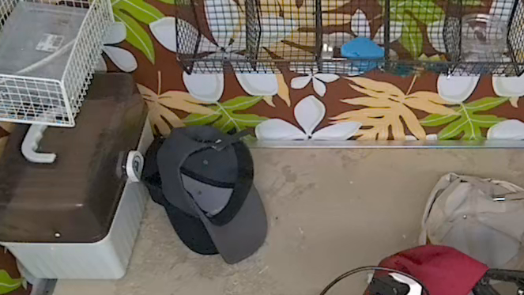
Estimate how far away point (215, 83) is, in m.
1.150
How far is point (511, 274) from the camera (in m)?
0.586
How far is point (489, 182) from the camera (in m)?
1.040
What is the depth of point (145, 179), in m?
1.014
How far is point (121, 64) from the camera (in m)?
1.115
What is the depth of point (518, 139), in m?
1.276
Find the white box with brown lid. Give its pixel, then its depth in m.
(58, 200), 0.935 m
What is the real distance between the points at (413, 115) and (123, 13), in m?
0.593
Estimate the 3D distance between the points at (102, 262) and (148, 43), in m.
0.413
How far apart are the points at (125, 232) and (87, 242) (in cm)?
9.9
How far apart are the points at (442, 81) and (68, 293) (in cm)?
79.8
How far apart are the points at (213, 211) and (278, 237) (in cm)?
12.9
